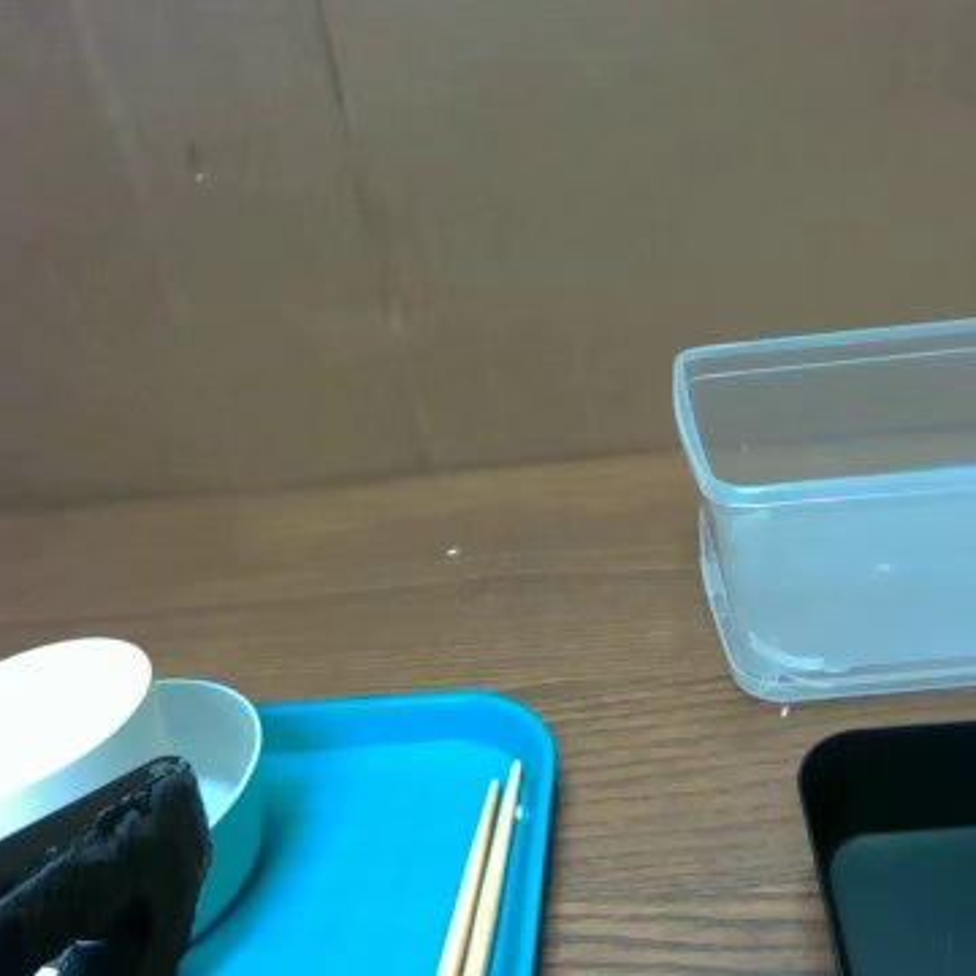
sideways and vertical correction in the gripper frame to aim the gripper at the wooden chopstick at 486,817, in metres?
left by 0.052 and down by 0.183
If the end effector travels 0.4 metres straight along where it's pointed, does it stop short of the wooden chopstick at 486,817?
no
